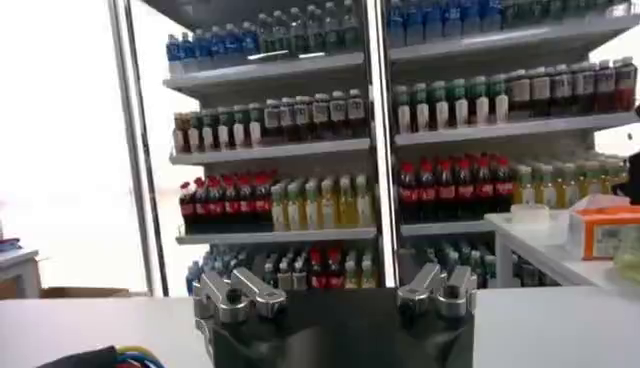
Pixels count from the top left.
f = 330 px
### Which would the camera see as farther away: the surface at (x=129, y=176) or the surface at (x=517, y=239)? Answer in a sentence.
When the surface at (x=129, y=176) and the surface at (x=517, y=239) are compared by camera distance, the farther is the surface at (x=129, y=176).

### Farther one, the surface at (x=178, y=273) or the surface at (x=528, y=90)? Answer in a sentence.
Comparing the surface at (x=178, y=273) with the surface at (x=528, y=90), the object at greater depth is the surface at (x=178, y=273).

### From the camera's point of view, which is nearer: the surface at (x=52, y=23) or the surface at (x=616, y=157)? Answer in a sentence.
Of the surface at (x=52, y=23) and the surface at (x=616, y=157), the lower depth value goes to the surface at (x=616, y=157).

### Say the depth of the surface at (x=100, y=265). Measure in metres. Roughly is fine. Answer in a sentence.
The picture puts the surface at (x=100, y=265) at a depth of 2.4 meters.

